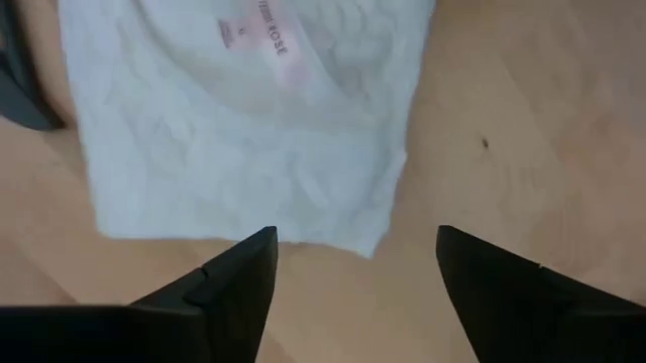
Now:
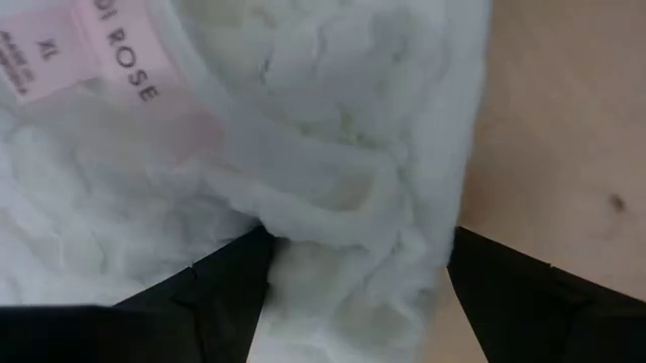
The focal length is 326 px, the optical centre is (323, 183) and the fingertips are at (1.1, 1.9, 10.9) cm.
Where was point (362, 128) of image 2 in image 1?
[366, 90]
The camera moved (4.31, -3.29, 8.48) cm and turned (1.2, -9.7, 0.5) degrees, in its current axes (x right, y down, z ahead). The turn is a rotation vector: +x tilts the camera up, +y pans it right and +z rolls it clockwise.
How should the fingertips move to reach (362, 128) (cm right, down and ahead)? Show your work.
In image 1: (366, 90)
Lens distortion: small
With the camera's turn undone = (366, 90) rotated by (-1.2, 9.7, -0.5) degrees = (423, 93)
Shift in x = 423 - 362 = 61 px
Pixels from centre = 423 - 323 = 100 px
Depth = (focal length × move right - pixels from centre × move ahead) / shift = (326 × 4.31 - 100 × 8.48) / 61 = (1405.06 - 848) / 61 = 557.06 / 61 = 9.1 cm
Right of the camera = (x - centre x) × depth / focal length = (362 - 323) × 9.1 / 326 = 1.1 cm
Down from the camera = (y - centre y) × depth / focal length = (128 - 183) × 9.1 / 326 = -1.5 cm
From the fingertips = (right, down, depth) - fingertips = (1.1, -1.5, 9.1) - (1.1, 1.9, 10.9) = (0.0, -3.4, -1.8) cm
Would the fingertips close on that exact spot? no
